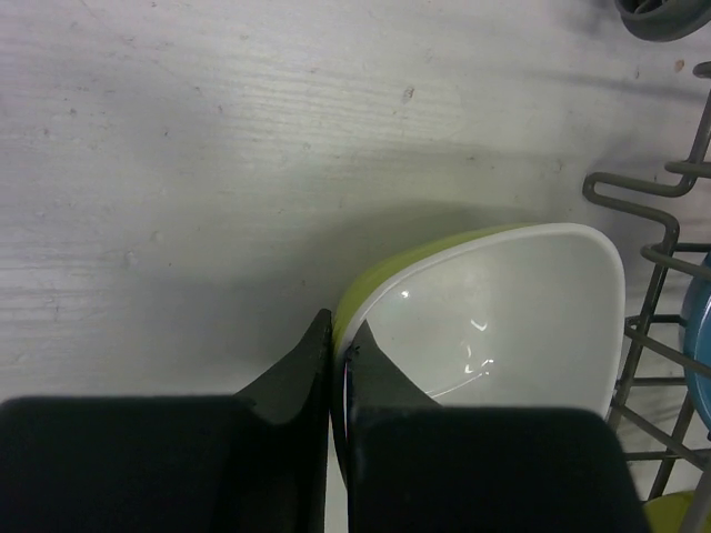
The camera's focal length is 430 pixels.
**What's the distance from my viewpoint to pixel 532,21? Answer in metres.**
Roughly 0.149 m.

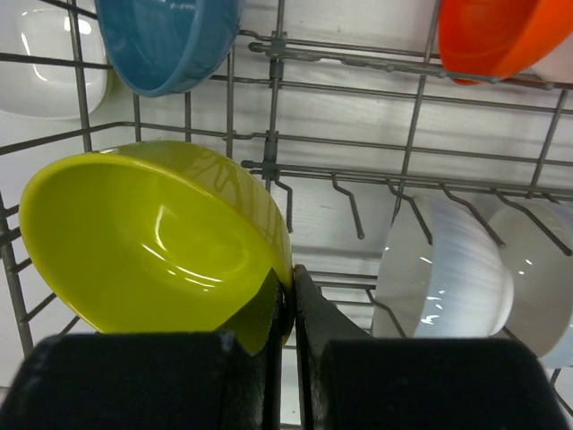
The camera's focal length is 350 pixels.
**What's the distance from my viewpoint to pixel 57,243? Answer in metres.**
Roughly 0.146 m.

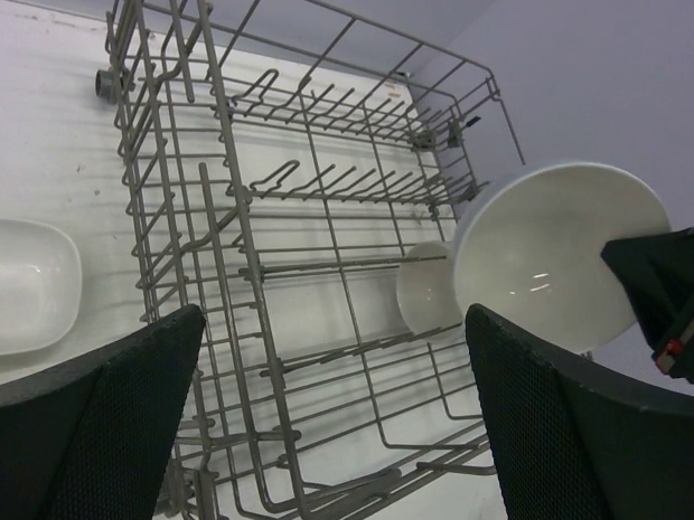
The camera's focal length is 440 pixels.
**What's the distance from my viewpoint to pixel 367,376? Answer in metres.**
Roughly 0.507 m.

